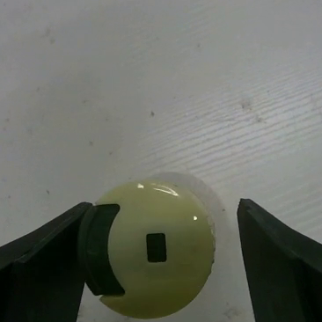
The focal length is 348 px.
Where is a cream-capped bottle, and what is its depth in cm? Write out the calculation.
Pixel: (151, 253)
Edges: (135, 181), (158, 316)
Size in pixels = sqrt((158 - 135)^2 + (316 - 181)^2) = 137 px
Physical size: about 4.6 cm
Distance from the camera = focal length * physical size / size in pixels = 348 * 4.6 / 137 = 11.7 cm
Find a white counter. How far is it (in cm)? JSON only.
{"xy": [264, 55], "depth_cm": 22.7}
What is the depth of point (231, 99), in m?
0.226
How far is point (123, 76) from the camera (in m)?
0.235
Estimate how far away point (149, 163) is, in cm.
22.7
